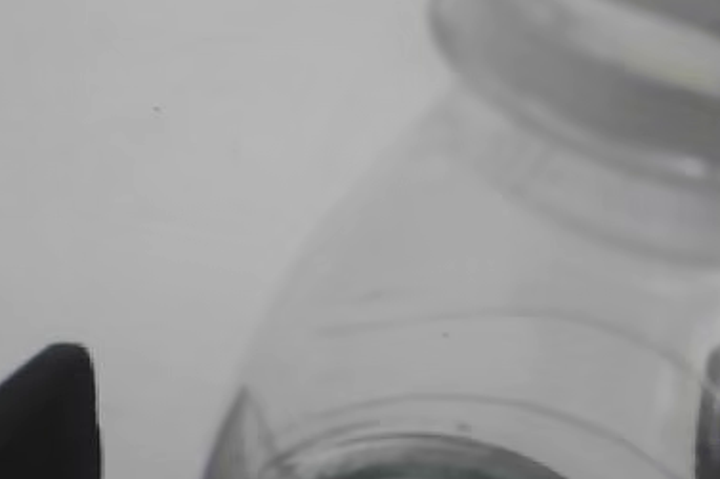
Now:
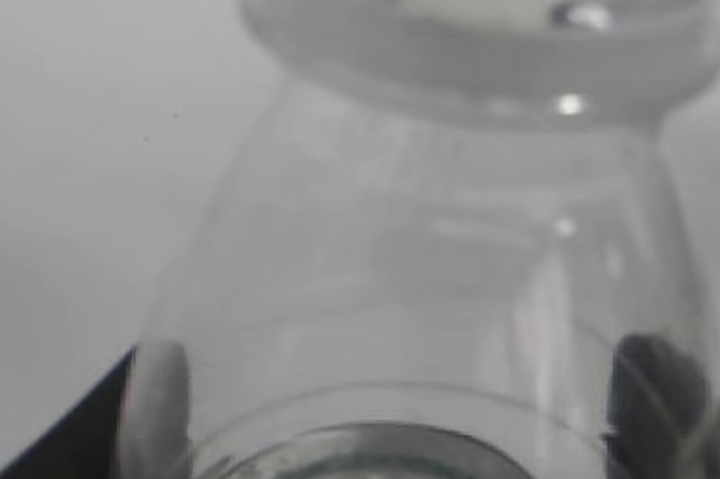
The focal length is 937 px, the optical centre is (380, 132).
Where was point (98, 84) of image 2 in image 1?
out of view
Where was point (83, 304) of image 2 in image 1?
out of view
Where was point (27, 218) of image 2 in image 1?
out of view
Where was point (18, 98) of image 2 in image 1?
out of view
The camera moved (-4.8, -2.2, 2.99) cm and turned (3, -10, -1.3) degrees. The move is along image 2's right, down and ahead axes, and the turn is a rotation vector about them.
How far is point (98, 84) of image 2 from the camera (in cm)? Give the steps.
Match in image 1: out of view, so can't triangulate
Estimated depth ≈ 38.7 cm
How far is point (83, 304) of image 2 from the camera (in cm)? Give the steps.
Match in image 1: out of view, so can't triangulate
Estimated depth ≈ 27.6 cm
